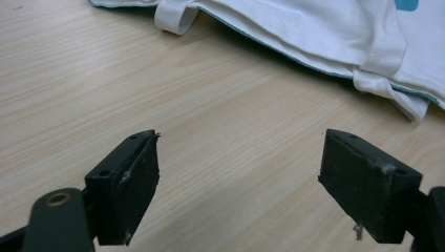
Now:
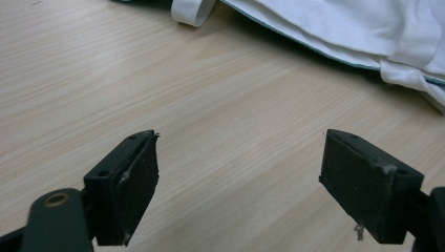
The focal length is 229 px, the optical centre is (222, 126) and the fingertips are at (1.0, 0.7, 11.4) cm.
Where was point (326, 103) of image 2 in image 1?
[303, 109]
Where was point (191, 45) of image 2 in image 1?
[174, 52]
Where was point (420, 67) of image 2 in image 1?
[388, 76]
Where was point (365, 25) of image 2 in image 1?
[340, 36]
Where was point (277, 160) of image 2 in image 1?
[255, 164]
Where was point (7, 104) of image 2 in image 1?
out of view
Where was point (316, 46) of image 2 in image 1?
[294, 55]
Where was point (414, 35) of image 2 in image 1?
[381, 46]
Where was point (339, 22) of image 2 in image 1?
[316, 33]
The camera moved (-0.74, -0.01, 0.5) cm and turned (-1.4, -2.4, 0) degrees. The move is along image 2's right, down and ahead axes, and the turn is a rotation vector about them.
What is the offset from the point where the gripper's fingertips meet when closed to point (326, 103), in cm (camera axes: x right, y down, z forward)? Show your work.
Match in image 1: (303, 109)
Lens distortion: small
With the camera's turn undone = (303, 109) rotated by (1.4, 2.4, 0) degrees = (314, 103)
Shift in x = 314 - 326 = -12 px
Pixels from centre = 314 - 222 = 92 px
Depth = (focal length × move right - pixels from centre × move ahead) / shift = (229 × (-0.74) - 92 × 0.5) / (-12) = (-169.46 - 46) / (-12) = -215.46 / (-12) = 18.0 cm
Right of the camera = (x - centre x) × depth / focal length = (326 - 222) × 18.0 / 229 = 8.2 cm
Down from the camera = (y - centre y) × depth / focal length = (103 - 126) × 18.0 / 229 = -1.8 cm
From the fingertips = (right, down, depth) - fingertips = (8.2, -1.8, 18.0) - (1.0, 0.7, 11.4) = (7.2, -2.5, 6.6) cm
Is that point where the fingertips would close? no
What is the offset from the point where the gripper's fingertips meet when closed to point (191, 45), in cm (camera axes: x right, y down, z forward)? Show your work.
Match in image 1: (174, 52)
Lens distortion: small
With the camera's turn undone = (174, 52) rotated by (1.4, 2.4, 0) degrees = (184, 46)
Shift in x = 184 - 191 = -7 px, too small to triangulate
Depth by eye ≈ 20.1 cm
Right of the camera = (x - centre x) × depth / focal length = (191 - 222) × 20.1 / 229 = -2.7 cm
Down from the camera = (y - centre y) × depth / focal length = (45 - 126) × 20.1 / 229 = -7.1 cm
From the fingertips = (right, down, depth) - fingertips = (-2.7, -7.1, 20.1) - (1.0, 0.7, 11.4) = (-3.7, -7.8, 8.7) cm
Is that point where the fingertips would close? no
